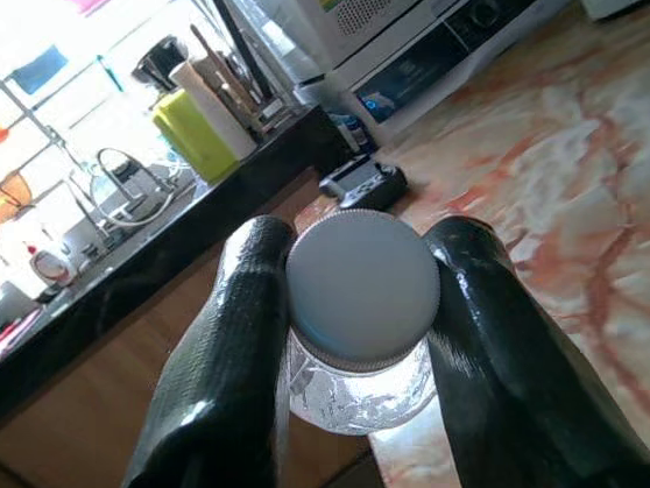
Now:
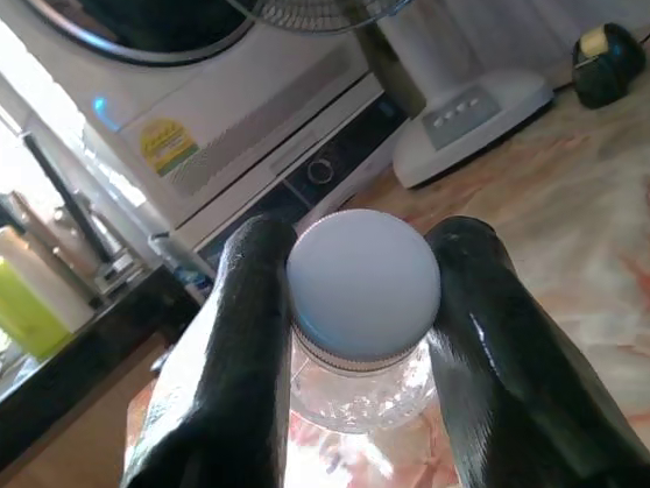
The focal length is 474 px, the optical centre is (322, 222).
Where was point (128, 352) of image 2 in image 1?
[286, 181]
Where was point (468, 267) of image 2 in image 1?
on the gripper
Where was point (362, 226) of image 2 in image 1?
moved
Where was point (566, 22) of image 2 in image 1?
out of view
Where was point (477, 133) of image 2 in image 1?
out of view
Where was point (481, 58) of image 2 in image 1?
out of view
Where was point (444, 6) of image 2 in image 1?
out of view
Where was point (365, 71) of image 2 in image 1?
out of view
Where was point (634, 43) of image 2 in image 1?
out of view
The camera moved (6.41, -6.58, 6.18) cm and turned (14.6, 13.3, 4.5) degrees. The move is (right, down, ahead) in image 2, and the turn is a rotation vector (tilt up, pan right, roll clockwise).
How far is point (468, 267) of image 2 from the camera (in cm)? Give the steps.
Same point in image 1: it moves with the camera, so can't triangulate
Depth by eye: about 7.9 cm
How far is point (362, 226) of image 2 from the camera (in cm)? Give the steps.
Same point in image 1: it moved, so can't triangulate
Depth by eye: about 8.8 cm
